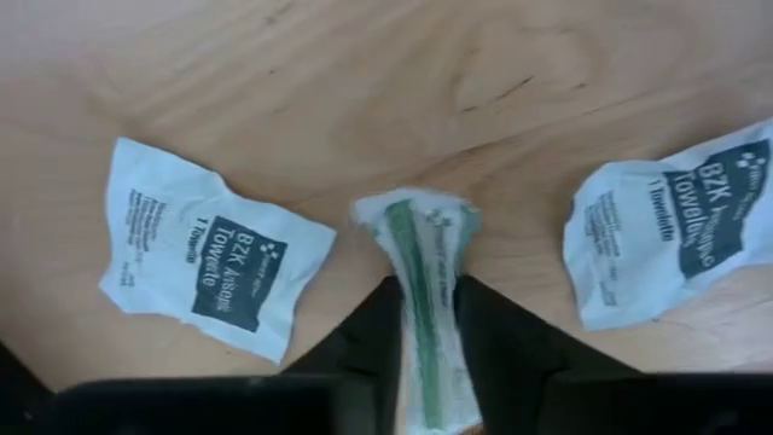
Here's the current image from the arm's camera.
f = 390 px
How far is the white packet at (219, 255) from where the picture was taken? Tell me briefly.
I'd say 102 mm.
Find the true width of the white packet at (219, 255). Tell me briefly.
I'd put it at 52 mm.
